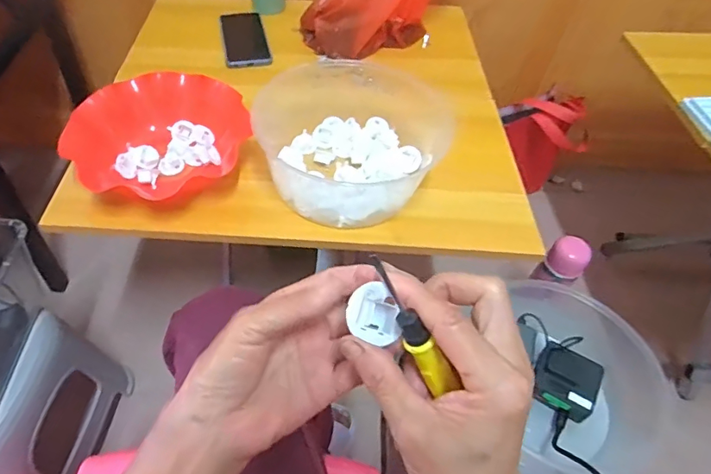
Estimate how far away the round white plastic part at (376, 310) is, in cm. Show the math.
Opposite edges: (377, 280), (377, 347)
Physical size parallel to the image plane ≈ 3.5 cm
Apparent size = 347 - 280 = 67 px
Focal length ≈ 490 px
Distance = focal length * physical size / apparent size = 490 * 3.5 / 67 = 25.6 cm
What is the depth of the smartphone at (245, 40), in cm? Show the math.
Opposite edges: (241, 13), (250, 67)
Physical size parallel to the image plane ≈ 9.5 cm
Apparent size = sqrt((250 - 241)^2 + (67 - 13)^2) = 55 px
Distance = focal length * physical size / apparent size = 490 * 9.5 / 55 = 84.6 cm
